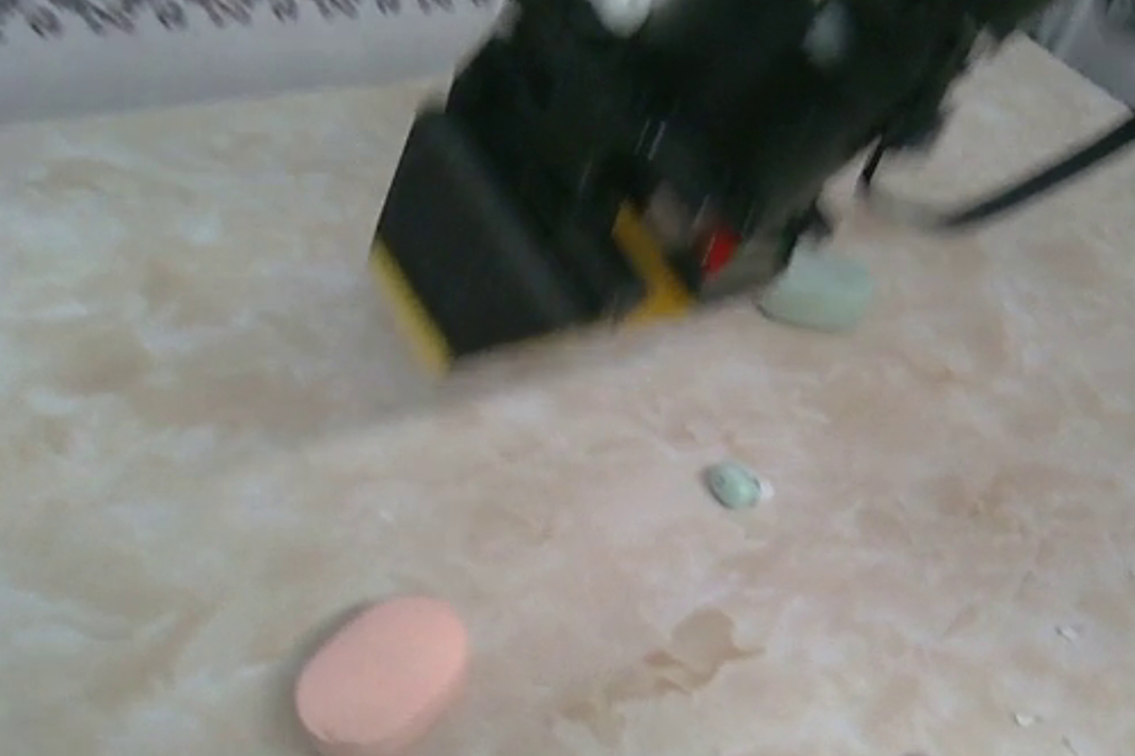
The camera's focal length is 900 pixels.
Pushing the pink case at 382,681 to the green case at 818,295 moves it, in depth from the camera, farther
Which way the pink case at 382,681 moves to reach the green case at 818,295, left or right in the image: right.
Toward the green case at 818,295, the pink case at 382,681 must move in the image in this vertical direction: up.
